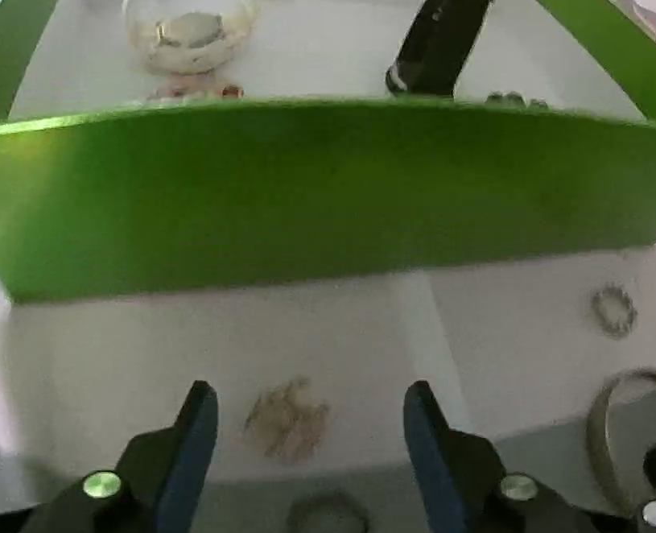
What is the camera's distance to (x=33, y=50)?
15.7 centimetres

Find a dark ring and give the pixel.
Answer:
(328, 529)

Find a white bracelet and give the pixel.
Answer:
[187,22]

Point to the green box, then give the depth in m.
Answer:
[308, 199], 0.127 m

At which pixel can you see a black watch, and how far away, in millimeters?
(441,30), 181 millimeters

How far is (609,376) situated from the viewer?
0.16 meters

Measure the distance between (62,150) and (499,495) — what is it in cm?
11.0

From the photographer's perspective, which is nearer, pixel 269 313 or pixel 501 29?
pixel 269 313

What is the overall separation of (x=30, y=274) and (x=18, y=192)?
3.6 centimetres

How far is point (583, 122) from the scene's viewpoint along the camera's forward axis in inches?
4.80

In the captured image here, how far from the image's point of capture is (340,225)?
14.0 centimetres

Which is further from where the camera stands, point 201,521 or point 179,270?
point 179,270

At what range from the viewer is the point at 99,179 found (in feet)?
0.34

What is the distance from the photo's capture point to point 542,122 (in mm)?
119

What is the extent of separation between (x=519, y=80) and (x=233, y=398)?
240mm

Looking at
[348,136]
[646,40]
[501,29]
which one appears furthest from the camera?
[501,29]

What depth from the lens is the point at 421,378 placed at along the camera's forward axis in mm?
152

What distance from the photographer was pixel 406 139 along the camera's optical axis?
116mm

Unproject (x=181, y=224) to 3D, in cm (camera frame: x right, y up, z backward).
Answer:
(-3.8, 1.1, -12.5)

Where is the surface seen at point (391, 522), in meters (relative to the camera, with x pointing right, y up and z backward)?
(0.018, -0.071, -0.125)

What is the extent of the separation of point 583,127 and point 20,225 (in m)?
0.15
